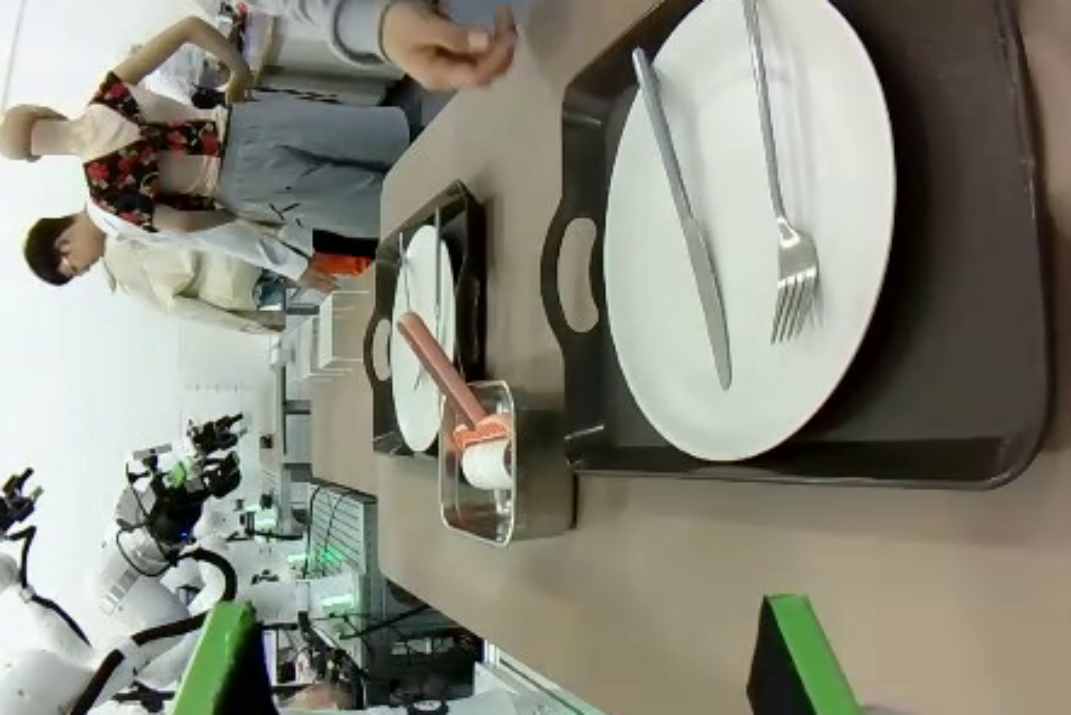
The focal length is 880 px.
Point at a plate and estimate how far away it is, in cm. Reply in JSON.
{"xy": [825, 88], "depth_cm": 39.0}
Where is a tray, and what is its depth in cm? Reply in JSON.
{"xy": [938, 403], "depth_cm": 34.5}
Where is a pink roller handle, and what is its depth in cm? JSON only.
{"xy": [410, 323], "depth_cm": 71.5}
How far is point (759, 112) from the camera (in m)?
0.44
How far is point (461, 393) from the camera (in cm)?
70.8
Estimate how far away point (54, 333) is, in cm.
432.2
